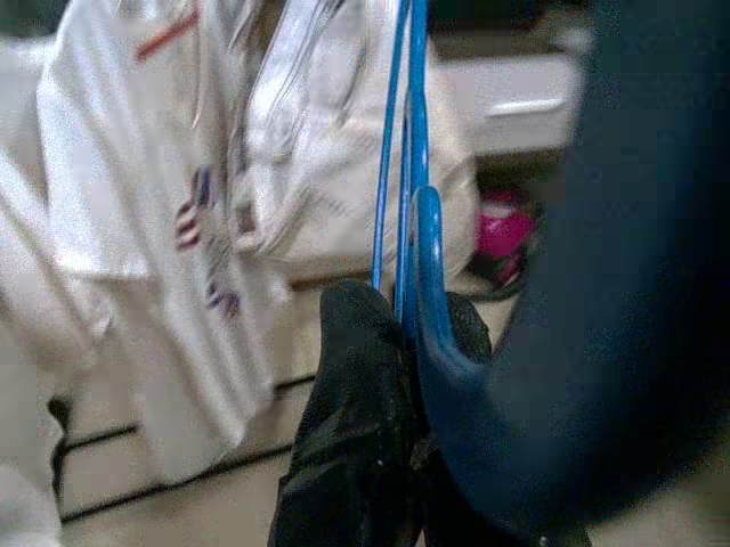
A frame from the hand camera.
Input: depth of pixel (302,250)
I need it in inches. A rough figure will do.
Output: Around 22 inches.
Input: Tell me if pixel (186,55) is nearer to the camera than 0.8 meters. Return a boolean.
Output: True
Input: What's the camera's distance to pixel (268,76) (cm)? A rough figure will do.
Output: Around 50 centimeters.
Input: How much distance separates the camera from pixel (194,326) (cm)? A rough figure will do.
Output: Around 49 centimeters.
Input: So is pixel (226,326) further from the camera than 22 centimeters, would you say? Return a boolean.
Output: True
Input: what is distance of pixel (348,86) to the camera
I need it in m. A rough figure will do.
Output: Around 0.48 meters.
